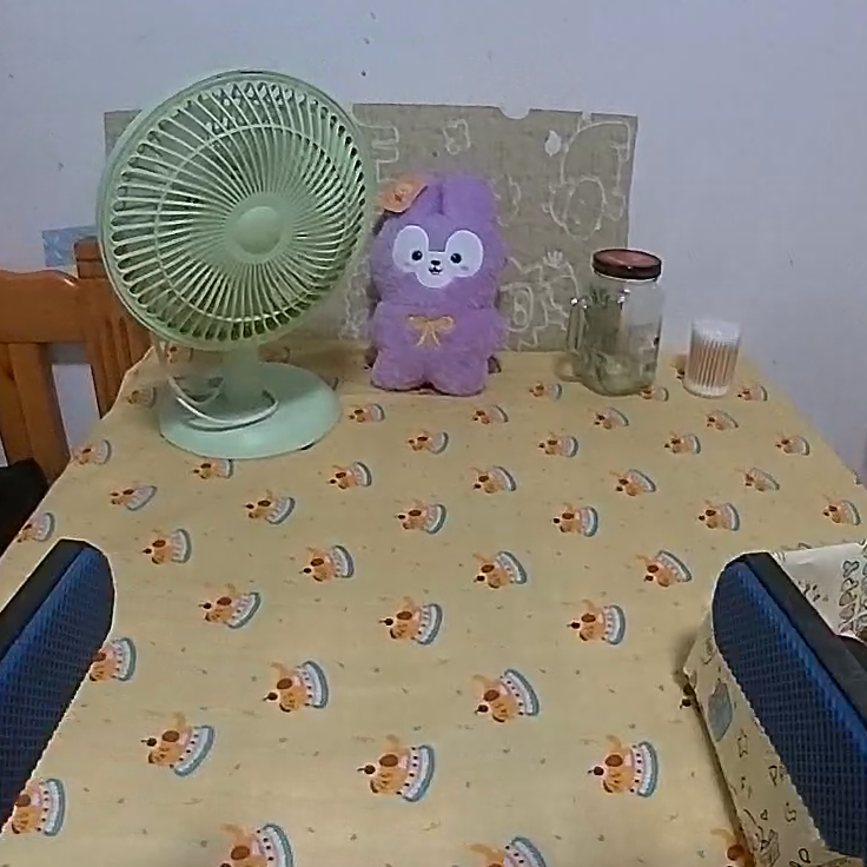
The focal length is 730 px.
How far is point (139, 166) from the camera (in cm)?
46.4
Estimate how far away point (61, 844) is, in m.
0.257
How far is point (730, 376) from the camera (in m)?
0.731
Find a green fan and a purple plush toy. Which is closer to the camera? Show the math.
Green fan: pixel (233, 193), depth ~ 49.8 cm
Purple plush toy: pixel (436, 257), depth ~ 72.0 cm
Depths: 49.8 < 72.0
Closer to the camera: green fan
